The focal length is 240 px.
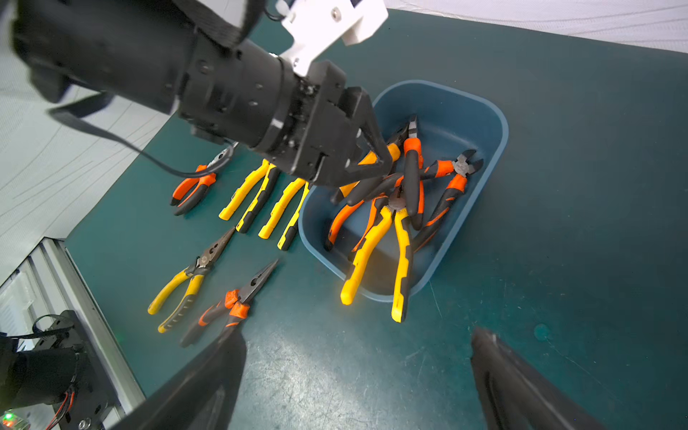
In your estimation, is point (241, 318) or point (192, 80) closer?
point (192, 80)

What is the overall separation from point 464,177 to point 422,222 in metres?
0.08

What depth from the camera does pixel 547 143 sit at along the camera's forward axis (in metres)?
0.31

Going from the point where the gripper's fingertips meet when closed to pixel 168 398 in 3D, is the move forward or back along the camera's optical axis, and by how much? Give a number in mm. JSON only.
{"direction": "back", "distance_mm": 28}

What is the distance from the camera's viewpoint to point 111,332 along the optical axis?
0.38 m

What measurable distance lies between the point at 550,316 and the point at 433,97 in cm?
27.3

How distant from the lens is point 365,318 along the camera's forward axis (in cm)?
28.7

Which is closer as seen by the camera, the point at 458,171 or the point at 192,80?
the point at 192,80

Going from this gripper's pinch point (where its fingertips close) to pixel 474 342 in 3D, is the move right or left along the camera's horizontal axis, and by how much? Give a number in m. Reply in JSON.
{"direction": "right", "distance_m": 0.045}

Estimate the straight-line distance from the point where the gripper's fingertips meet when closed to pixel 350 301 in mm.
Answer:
130

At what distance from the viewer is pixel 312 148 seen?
15.0 cm

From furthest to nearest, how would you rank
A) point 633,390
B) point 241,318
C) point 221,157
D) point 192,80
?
point 221,157
point 241,318
point 633,390
point 192,80

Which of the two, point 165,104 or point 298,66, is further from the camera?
point 298,66

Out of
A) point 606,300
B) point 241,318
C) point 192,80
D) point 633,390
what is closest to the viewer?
point 192,80

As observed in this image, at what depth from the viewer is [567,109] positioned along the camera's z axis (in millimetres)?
323

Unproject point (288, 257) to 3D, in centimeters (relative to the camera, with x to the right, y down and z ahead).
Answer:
(-8.9, 6.4, 34.4)

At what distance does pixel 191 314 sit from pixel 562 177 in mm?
521

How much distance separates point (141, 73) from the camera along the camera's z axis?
10.6cm

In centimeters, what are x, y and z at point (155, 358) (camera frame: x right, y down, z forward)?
(-27.7, 19.6, 34.0)

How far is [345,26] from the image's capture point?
151mm

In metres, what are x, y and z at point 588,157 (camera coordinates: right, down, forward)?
(0.289, -0.059, 0.293)

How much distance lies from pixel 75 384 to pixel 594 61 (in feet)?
2.77

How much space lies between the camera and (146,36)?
0.336ft

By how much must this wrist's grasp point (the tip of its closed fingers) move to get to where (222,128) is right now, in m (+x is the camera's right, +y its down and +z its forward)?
(-0.071, -0.092, 0.037)

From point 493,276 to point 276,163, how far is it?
0.26 m

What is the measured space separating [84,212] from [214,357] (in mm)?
674

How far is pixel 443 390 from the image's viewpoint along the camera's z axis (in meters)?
0.24
